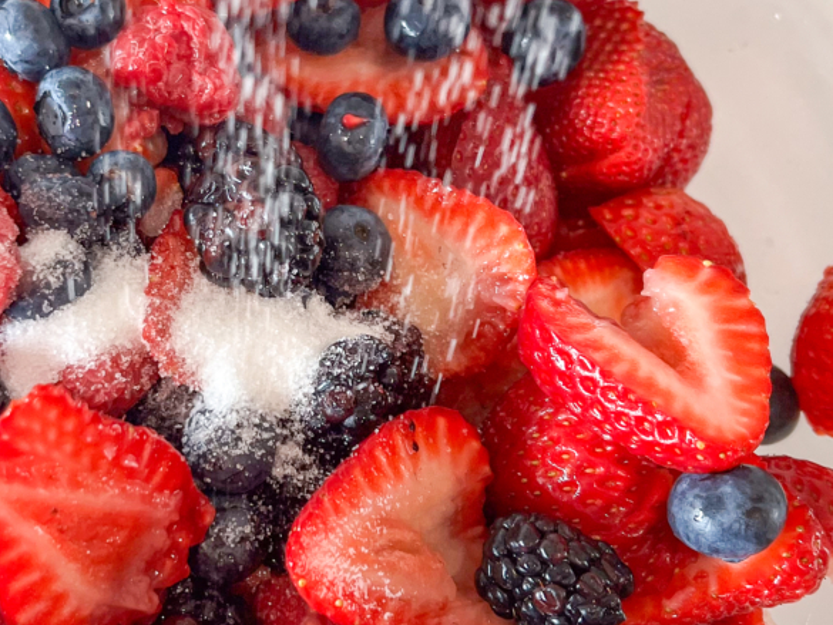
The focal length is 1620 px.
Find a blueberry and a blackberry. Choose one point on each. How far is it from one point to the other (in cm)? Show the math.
Blueberry: pixel (728, 511), depth ≈ 20.7 cm
Blackberry: pixel (255, 218), depth ≈ 21.9 cm
Difference across the image ≈ 7.1 cm
Depth difference = 21.9 - 20.7 = 1.2 cm
Straight-line distance = sqrt(difference across the image^2 + depth difference^2) = sqrt(7.1^2 + 1.2^2) = 7.2 cm
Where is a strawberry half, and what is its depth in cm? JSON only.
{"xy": [61, 524], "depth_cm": 20.2}
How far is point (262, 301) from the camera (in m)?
0.224
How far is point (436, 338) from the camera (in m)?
0.232
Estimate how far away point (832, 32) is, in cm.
27.6
